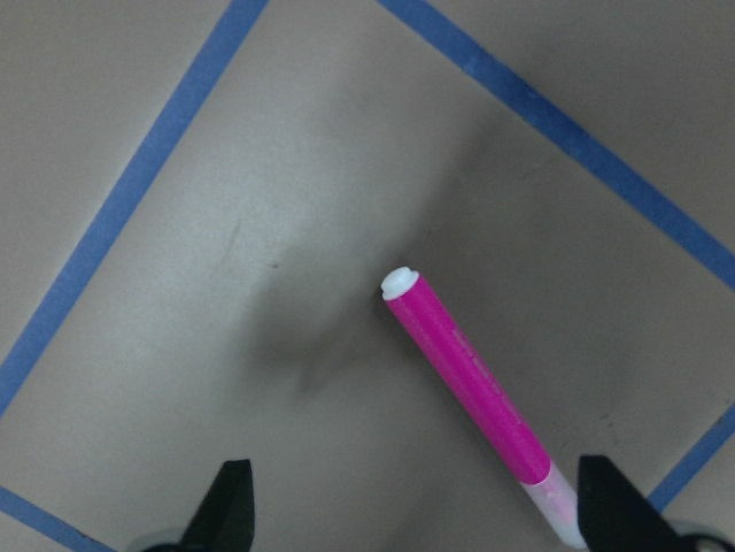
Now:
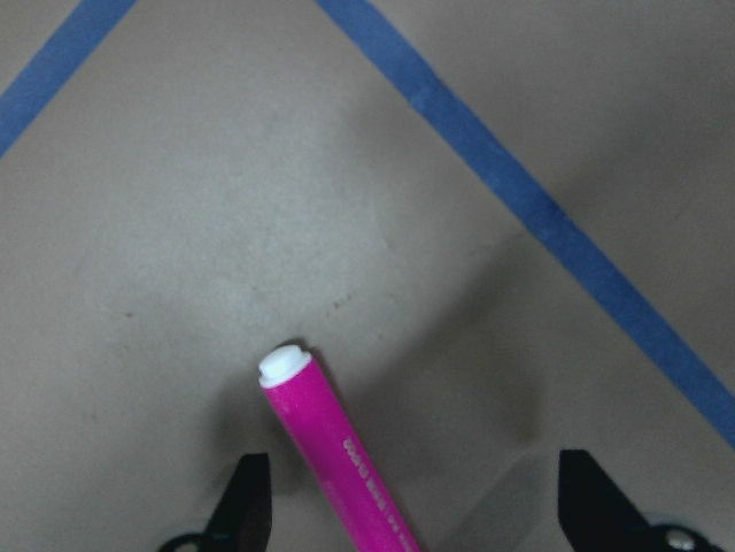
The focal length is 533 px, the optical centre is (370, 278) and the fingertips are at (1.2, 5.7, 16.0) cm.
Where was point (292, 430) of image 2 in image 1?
[411, 331]
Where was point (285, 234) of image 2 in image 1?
[385, 185]
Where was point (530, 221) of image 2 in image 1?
[564, 144]
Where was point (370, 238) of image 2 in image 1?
[448, 178]
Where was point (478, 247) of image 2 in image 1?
[528, 170]
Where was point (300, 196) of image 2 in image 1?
[393, 154]
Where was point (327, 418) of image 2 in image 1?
[438, 317]
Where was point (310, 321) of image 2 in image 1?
[412, 248]
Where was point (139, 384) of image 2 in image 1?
[288, 316]
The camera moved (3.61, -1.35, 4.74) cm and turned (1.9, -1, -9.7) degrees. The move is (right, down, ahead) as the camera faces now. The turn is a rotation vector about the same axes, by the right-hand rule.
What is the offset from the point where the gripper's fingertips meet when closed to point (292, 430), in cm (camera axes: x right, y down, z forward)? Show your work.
In image 1: (411, 331)
Lens distortion: small
Without the rotation = (411, 331) rotated by (-1.9, 1, 9.7) degrees = (409, 356)
Shift in x = 409 - 292 = 117 px
Pixels from centre = 409 - 370 = 39 px
Depth = (focal length × move right - pixels from centre × move ahead) / shift = (533 × 3.61 - 39 × 4.74) / 117 = (1924.13 - 184.86) / 117 = 1739.27 / 117 = 14.9 cm
Right of the camera = (x - centre x) × depth / focal length = (292 - 370) × 14.9 / 533 = -2.2 cm
Down from the camera = (y - centre y) × depth / focal length = (430 - 278) × 14.9 / 533 = 4.2 cm
From the fingertips = (right, down, depth) - fingertips = (-2.2, 4.2, 14.9) - (1.2, 5.7, 16.0) = (-3.4, -1.5, -1.1) cm
If I closed now, would that point be between the fingertips? maybe
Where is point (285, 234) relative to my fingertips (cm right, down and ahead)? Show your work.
In image 1: (385, 185)
Lens distortion: small
Without the rotation = (385, 185) rotated by (-1.9, 1, 9.7) degrees = (408, 208)
Shift in x = 408 - 285 = 123 px
Pixels from centre = 408 - 370 = 38 px
Depth = (focal length × move right - pixels from centre × move ahead) / shift = (533 × 3.61 - 38 × 4.74) / 123 = (1924.13 - 180.12) / 123 = 1744.01 / 123 = 14.2 cm
Right of the camera = (x - centre x) × depth / focal length = (285 - 370) × 14.2 / 533 = -2.3 cm
Down from the camera = (y - centre y) × depth / focal length = (234 - 278) × 14.2 / 533 = -1.2 cm
From the fingertips = (right, down, depth) - fingertips = (-2.3, -1.2, 14.2) - (1.2, 5.7, 16.0) = (-3.5, -6.9, -1.8) cm
If I closed now, would that point be between the fingertips? no
